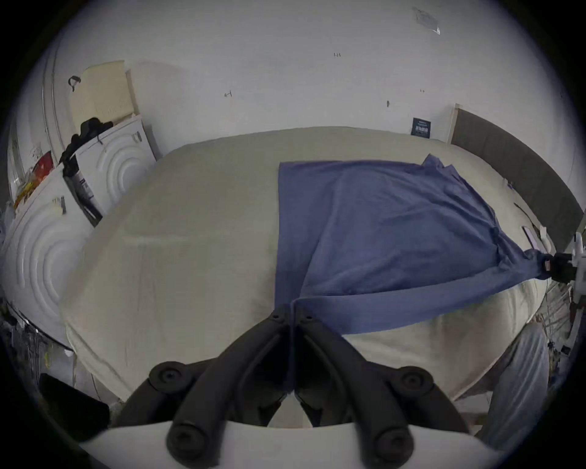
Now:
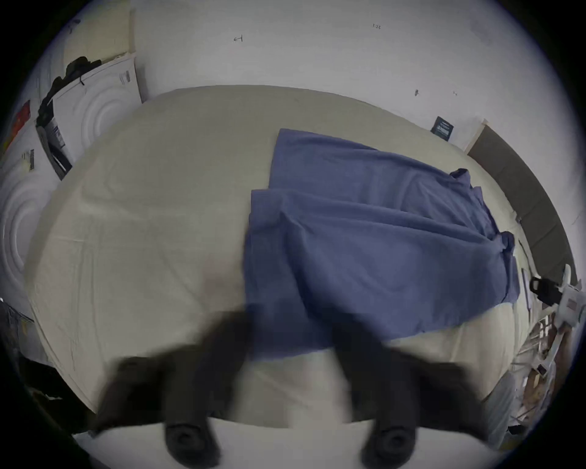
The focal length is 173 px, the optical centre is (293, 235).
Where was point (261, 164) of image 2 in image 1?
[271, 191]
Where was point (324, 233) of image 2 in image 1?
[318, 224]
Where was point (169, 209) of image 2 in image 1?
[213, 226]
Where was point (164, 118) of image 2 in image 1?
[185, 167]
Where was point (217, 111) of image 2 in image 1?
[228, 158]
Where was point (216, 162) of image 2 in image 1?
[239, 194]
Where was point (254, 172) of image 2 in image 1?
[267, 197]
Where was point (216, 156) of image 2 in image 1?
[238, 190]
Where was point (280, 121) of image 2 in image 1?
[278, 159]
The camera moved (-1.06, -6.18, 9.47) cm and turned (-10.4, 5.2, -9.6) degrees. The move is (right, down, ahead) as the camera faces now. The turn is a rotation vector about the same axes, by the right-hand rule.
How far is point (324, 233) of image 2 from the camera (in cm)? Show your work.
In image 1: (318, 224)
Lens distortion: small
Without the rotation = (318, 224) rotated by (10.4, -5.2, 9.6) degrees = (307, 195)
Parallax in y = 195 - 233 = -38 px
Pixels from centre = 195 - 235 = -40 px
Depth = (focal length * move down - pixels from centre * move ahead) / parallax = (173 * (-6.18) - (-40) * 9.47) / (-38) = (-1069.14 - (-378.8)) / (-38) = -690.34 / (-38) = 18.2 cm
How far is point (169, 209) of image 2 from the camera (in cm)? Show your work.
In image 1: (213, 226)
Lens distortion: too large to triangulate
Depth: about 17.7 cm
